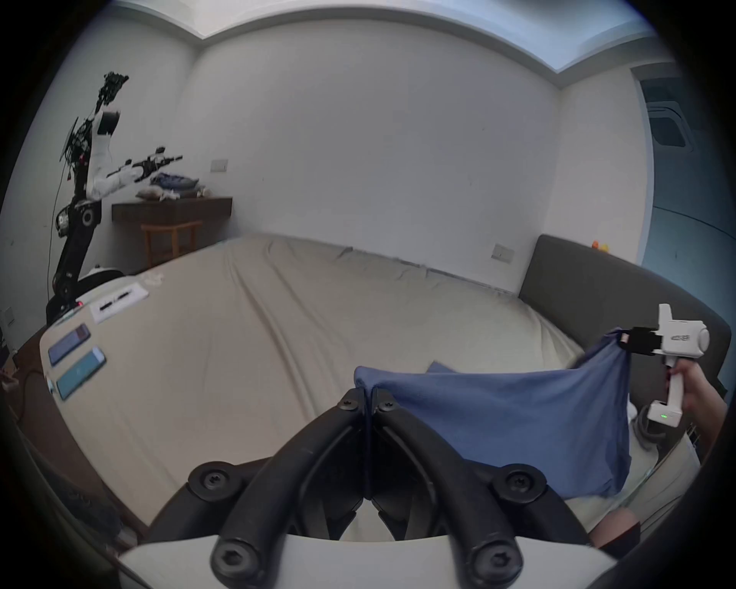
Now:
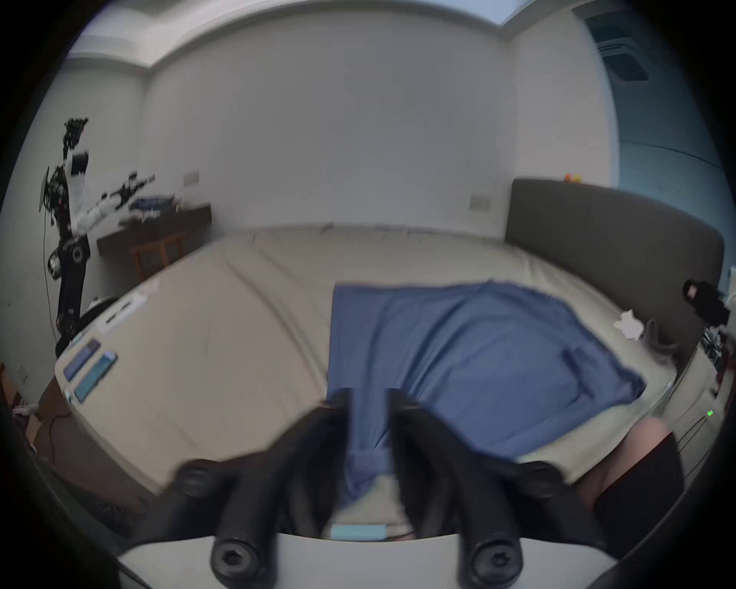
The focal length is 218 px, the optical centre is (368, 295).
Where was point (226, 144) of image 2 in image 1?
[261, 141]
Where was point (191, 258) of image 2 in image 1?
[201, 254]
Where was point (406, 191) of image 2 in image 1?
[432, 230]
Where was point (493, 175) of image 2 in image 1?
[520, 228]
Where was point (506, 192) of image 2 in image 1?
[530, 248]
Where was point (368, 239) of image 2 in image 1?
[386, 273]
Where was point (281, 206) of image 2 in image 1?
[303, 218]
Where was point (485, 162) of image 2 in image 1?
[515, 214]
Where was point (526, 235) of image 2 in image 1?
[541, 296]
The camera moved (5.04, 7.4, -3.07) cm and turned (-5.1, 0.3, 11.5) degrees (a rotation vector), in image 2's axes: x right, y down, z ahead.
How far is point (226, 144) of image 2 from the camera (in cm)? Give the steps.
In image 1: (261, 141)
Lens distortion: too large to triangulate
Depth ≈ 108.3 cm
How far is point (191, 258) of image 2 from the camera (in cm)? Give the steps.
In image 1: (201, 254)
Lens distortion: too large to triangulate
Depth ≈ 79.6 cm
